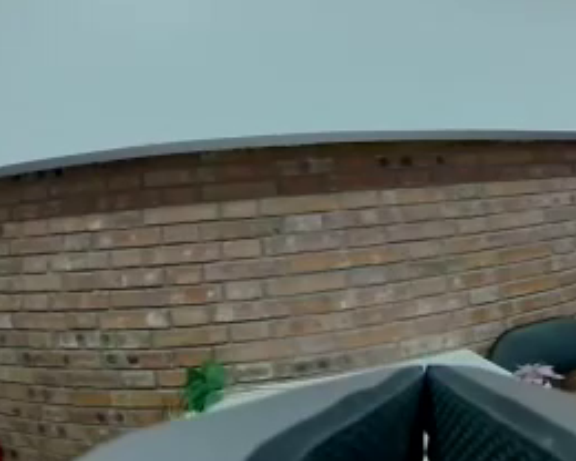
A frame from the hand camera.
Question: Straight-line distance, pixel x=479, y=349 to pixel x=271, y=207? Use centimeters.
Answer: 78.7 cm

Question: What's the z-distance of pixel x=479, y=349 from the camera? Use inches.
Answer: 35.4 in

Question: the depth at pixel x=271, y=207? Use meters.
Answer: 1.027 m

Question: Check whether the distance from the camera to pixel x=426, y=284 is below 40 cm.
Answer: no

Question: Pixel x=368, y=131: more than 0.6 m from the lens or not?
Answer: yes

